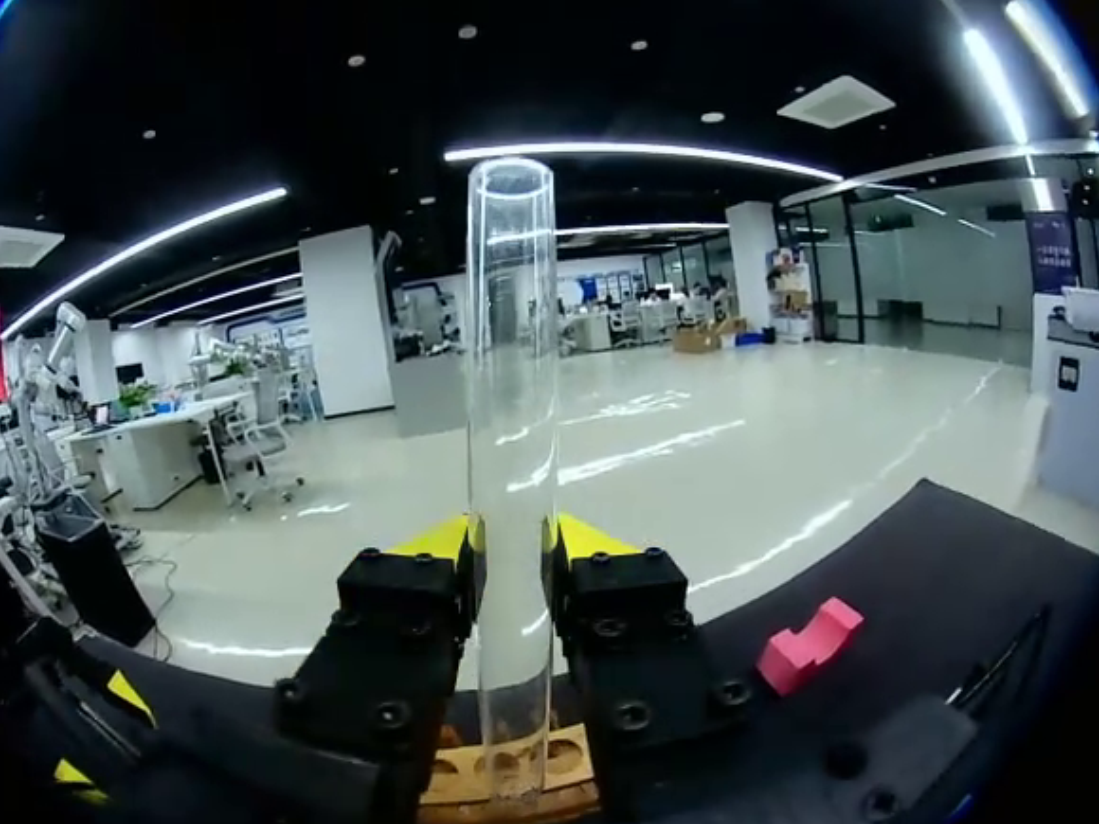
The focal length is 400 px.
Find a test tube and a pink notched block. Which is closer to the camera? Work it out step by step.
Test tube: at (514, 252), depth ≈ 8.8 cm
Pink notched block: at (791, 656), depth ≈ 17.9 cm
Compare the depths: 8.8 < 17.9
Answer: test tube
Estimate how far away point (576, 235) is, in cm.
554.0
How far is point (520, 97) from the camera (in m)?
2.747
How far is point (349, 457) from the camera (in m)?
3.216
